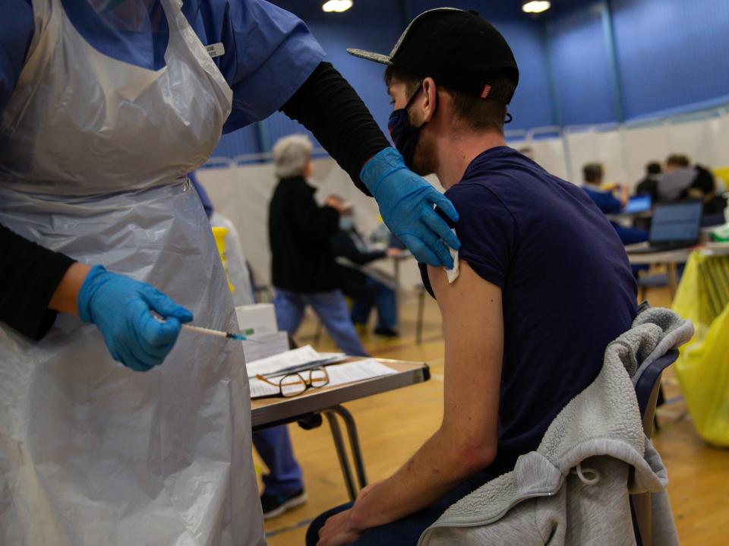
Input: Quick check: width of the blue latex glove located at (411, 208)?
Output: 0.09 m
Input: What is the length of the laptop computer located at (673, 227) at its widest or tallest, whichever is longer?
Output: 0.32 m
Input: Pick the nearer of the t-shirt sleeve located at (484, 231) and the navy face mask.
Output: the t-shirt sleeve
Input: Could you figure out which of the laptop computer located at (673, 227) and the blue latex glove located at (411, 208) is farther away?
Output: the laptop computer
